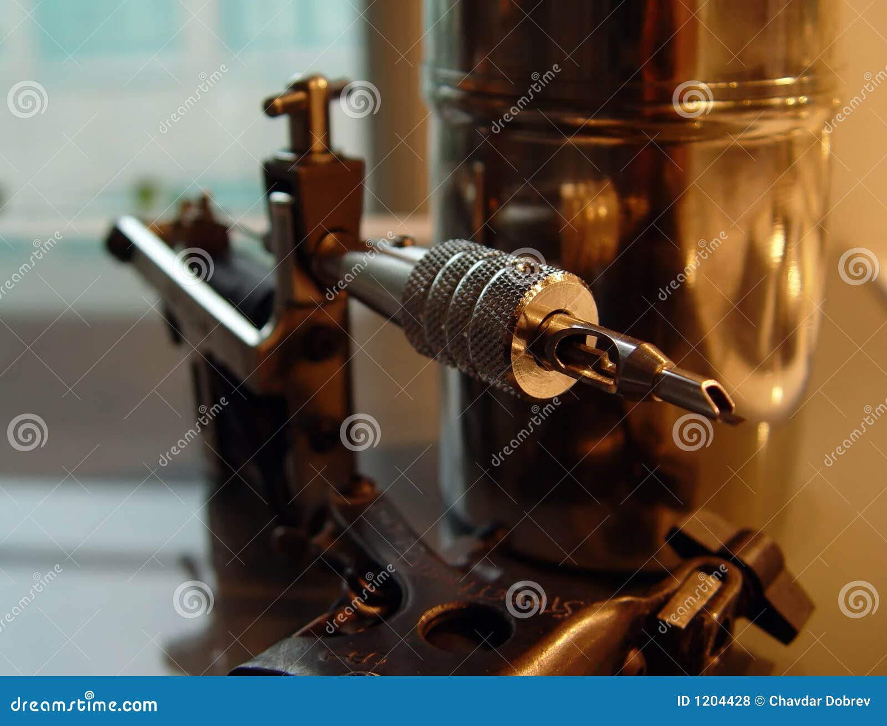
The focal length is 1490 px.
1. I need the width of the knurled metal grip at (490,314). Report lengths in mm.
21 millimeters
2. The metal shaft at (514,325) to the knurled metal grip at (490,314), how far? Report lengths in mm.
6 millimeters
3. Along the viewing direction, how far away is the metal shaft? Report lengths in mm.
243 millimeters
